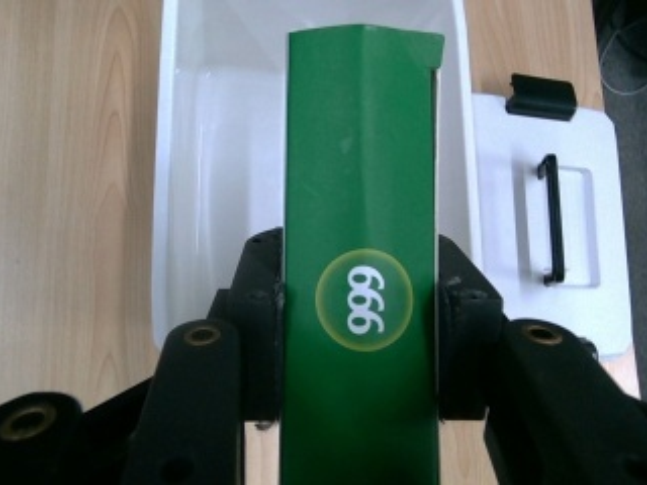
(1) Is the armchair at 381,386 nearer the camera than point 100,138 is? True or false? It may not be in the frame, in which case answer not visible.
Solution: not visible
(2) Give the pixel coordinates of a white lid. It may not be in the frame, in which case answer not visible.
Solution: 581,251
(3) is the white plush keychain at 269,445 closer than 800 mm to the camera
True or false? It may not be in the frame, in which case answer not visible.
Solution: not visible
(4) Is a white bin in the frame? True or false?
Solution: true
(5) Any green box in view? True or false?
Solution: true
